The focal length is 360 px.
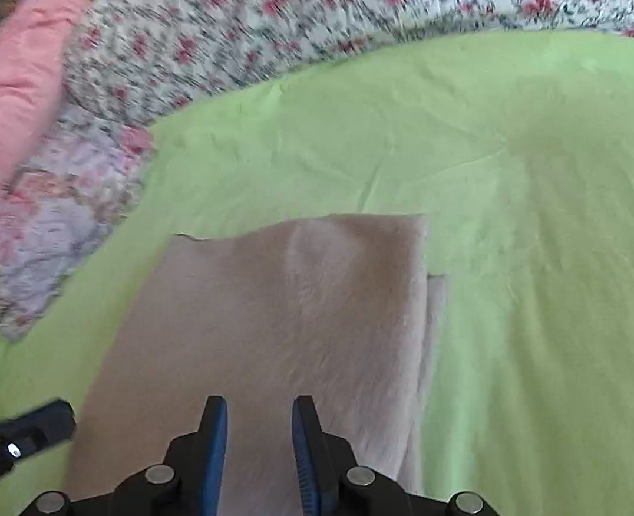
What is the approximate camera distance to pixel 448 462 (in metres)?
0.17

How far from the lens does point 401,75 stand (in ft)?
1.46

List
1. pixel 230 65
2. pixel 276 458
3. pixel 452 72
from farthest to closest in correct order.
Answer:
pixel 230 65
pixel 452 72
pixel 276 458

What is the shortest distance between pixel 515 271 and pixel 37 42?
3.085ft

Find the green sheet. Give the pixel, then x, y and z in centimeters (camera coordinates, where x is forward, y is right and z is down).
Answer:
(556, 278), at (22.2, 17.5, 0.7)

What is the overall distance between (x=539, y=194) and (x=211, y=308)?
0.978ft

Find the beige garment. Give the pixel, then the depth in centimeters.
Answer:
(291,325), 20.6 centimeters

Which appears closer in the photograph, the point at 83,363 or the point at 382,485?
the point at 382,485

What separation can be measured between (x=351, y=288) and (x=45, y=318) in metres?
0.52

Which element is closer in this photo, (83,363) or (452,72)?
(83,363)

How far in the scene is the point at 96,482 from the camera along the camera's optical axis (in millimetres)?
166

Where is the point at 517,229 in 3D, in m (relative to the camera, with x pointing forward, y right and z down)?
(0.271, 0.167, -0.029)

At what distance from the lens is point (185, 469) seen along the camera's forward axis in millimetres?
74

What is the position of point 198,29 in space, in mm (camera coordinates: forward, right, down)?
(490, -172, -384)

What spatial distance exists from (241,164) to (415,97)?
10.13 inches

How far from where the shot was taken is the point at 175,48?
0.52 m

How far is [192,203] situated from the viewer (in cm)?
51.0

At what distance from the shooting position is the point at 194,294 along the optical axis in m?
0.26

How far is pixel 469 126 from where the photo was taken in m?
0.38
